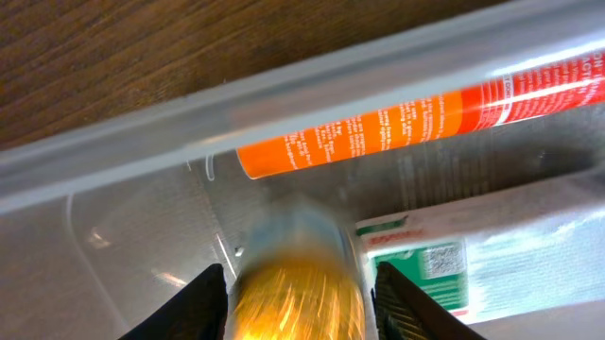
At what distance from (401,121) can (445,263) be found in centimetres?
6.4

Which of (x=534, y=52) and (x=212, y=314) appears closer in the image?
(x=212, y=314)

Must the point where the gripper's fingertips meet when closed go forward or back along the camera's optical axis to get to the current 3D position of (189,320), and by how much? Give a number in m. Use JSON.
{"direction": "back", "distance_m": 0.029}

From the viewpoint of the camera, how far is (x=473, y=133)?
133mm

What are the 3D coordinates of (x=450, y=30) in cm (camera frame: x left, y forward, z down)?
(-5.7, 11.8, -5.4)

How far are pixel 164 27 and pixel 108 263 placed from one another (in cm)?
12.0

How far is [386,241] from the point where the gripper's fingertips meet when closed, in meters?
0.046

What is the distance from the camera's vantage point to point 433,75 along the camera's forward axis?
0.401ft

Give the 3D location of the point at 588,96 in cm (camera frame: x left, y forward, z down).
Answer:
(-8.7, 9.3, -2.3)

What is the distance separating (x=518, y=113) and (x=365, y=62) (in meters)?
0.056

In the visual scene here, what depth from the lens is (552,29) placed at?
0.384 feet

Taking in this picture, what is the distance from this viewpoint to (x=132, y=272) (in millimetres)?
160

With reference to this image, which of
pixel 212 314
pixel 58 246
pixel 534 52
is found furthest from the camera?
pixel 58 246

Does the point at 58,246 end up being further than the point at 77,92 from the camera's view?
Yes

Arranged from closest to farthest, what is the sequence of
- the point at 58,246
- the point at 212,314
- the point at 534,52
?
1. the point at 212,314
2. the point at 534,52
3. the point at 58,246

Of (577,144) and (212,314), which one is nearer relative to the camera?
(212,314)

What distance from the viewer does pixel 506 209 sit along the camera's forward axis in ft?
0.409

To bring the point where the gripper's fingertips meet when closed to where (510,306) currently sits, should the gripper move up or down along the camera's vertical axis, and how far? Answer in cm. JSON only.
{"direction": "down", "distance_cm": 2.3}

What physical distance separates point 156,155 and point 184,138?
0.053 feet

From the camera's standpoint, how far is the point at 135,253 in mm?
156

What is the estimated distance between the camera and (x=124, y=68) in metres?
0.124

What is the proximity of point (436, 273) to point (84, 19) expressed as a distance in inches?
6.74

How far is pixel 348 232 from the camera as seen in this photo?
0.479 ft

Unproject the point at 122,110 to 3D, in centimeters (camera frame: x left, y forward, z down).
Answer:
(7.8, 13.0, -2.6)

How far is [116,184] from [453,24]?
6.30 inches

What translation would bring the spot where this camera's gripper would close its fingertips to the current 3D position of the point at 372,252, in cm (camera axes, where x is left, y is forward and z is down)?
(-2.9, 2.9, -0.1)

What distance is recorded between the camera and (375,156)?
0.137m
